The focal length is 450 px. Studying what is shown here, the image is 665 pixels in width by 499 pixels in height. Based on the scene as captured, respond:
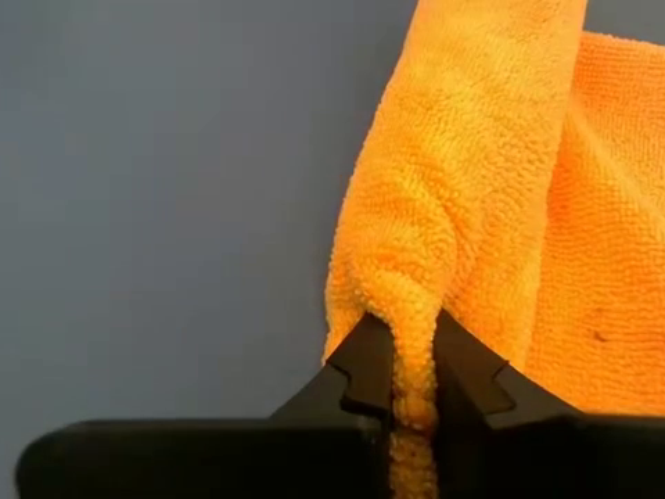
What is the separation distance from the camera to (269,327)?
0.367 feet

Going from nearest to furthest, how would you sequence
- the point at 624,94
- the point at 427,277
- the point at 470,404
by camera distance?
the point at 470,404 → the point at 427,277 → the point at 624,94

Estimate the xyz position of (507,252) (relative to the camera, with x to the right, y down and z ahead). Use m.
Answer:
(0.043, 0.001, 0.107)

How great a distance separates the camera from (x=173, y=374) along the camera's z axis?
0.108 meters

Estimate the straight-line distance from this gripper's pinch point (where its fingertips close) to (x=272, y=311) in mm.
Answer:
32

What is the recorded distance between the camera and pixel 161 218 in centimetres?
12.3

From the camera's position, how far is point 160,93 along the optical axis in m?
0.138

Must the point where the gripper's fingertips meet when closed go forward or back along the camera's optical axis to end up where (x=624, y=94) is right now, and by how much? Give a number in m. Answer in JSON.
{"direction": "forward", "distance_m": 0.028}

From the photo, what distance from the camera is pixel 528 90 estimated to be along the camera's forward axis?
11.5 centimetres

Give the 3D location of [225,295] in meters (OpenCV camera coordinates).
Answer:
(-0.027, 0.012, 0.115)

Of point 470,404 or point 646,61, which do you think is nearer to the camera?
point 470,404

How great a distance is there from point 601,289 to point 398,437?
2.85 inches

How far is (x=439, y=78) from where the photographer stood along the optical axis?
0.372ft

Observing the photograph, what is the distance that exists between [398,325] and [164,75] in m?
0.108

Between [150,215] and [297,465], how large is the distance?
102 millimetres

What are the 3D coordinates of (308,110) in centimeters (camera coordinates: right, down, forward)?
(-0.7, -4.2, 13.6)

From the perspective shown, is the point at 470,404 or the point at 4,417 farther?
the point at 4,417

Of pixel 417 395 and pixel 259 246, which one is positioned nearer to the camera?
pixel 417 395

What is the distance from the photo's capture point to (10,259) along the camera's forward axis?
11.8cm

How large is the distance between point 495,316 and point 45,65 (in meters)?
0.150

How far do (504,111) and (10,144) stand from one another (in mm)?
136

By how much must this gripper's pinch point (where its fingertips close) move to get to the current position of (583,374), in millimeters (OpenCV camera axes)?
(46, 12, 0)

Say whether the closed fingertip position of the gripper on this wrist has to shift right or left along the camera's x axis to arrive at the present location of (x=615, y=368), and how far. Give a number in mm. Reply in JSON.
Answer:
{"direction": "right", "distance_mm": 54}

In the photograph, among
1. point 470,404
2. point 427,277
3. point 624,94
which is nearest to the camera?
point 470,404

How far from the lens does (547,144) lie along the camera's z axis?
0.375 feet

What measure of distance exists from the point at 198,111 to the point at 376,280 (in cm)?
8.1

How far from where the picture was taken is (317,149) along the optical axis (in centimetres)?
13.1
